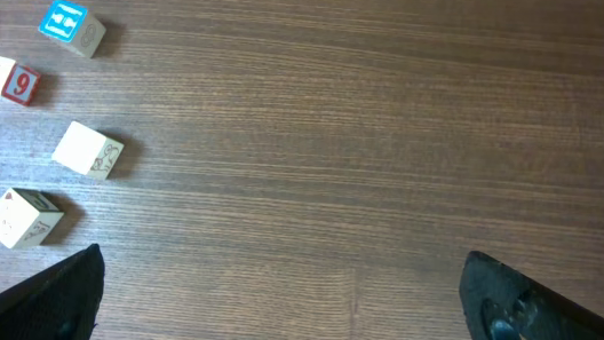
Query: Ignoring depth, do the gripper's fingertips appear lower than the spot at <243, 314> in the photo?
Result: no
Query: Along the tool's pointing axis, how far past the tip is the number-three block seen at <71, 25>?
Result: 22.0 cm
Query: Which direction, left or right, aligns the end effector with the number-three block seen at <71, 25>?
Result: left
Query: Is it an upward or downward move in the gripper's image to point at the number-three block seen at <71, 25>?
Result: up
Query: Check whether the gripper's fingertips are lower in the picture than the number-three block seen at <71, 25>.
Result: yes
